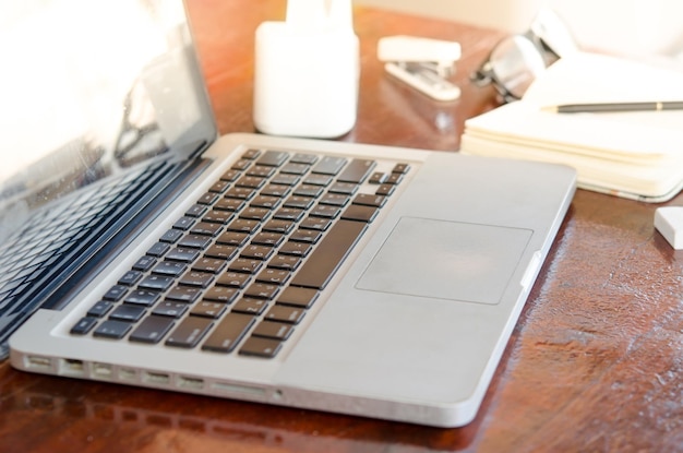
How far does the eyeglasses seen at (525, 56) sit from the stapler seen at (421, 63), in cm?
9.7
If I drew a straight line from the laptop trackpad seen at (445, 261) to the laptop keyboard seen at (248, 254), how long would it be, in cm?
10.8
I want to know how far pixel (179, 54) is from the black laptop key seen at (328, 254). I need it in cm.
21.8
Estimate depth: the eyeglasses seen at (525, 56). I need it in cm.
110.7
Pixel (95, 246) is how far from pixel (62, 178), in cm?
4.3
What is the distance between the camera and pixel (62, 178), in cm?
85.7
Which of the two, the laptop keyboard seen at (248, 254) or pixel (179, 54), is further from the camera?
pixel (179, 54)
